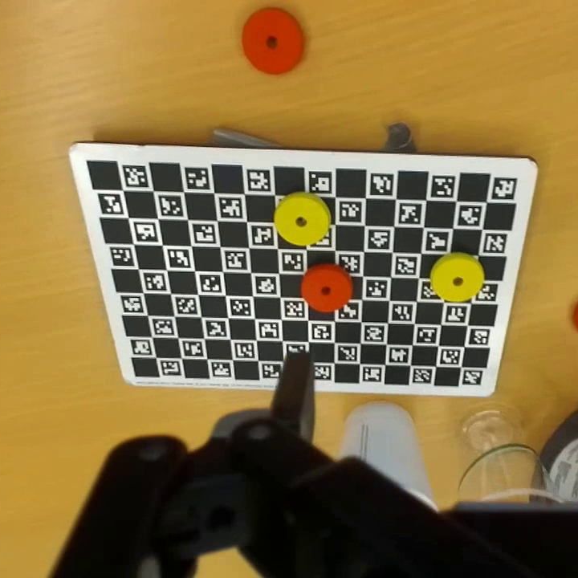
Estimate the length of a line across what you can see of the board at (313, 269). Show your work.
Physical span ≈ 29.8 cm
Endpoints: (96, 262), (516, 277)
Span in pixels = √((516 - 96)² + (277 - 262)²) = 420 px
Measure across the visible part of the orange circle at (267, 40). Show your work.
Physical span ≈ 3.7 cm
Endpoints: (242, 40), (303, 40)
Span in pixels = 303 - 242 = 61 px
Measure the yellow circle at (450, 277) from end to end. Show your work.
Physical span ≈ 3.7 cm
Endpoints: (430, 277), (484, 277)
Span in pixels = 484 - 430 = 54 px
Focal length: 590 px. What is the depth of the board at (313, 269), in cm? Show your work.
Depth = focal length · physical span / span in pixels = 590 · 29.8 / 420 = 41.9 cm
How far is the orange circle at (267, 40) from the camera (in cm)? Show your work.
Depth = focal length · physical span / span in pixels = 590 · 3.7 / 61 = 35.8 cm
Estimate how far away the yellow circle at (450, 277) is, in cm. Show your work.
Depth = focal length · physical span / span in pixels = 590 · 3.7 / 54 = 40.4 cm
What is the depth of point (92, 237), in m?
0.41
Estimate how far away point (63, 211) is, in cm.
41.4
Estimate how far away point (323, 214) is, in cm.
38.4
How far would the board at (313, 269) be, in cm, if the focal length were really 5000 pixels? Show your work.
Depth = focal length · physical span / span in pixels = 5000 · 29.8 / 420 = 354.8 cm
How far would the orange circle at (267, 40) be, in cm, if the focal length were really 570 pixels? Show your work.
Depth = focal length · physical span / span in pixels = 570 · 3.7 / 61 = 34.6 cm
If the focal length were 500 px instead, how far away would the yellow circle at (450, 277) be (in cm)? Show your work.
Depth = focal length · physical span / span in pixels = 500 · 3.7 / 54 = 34.3 cm
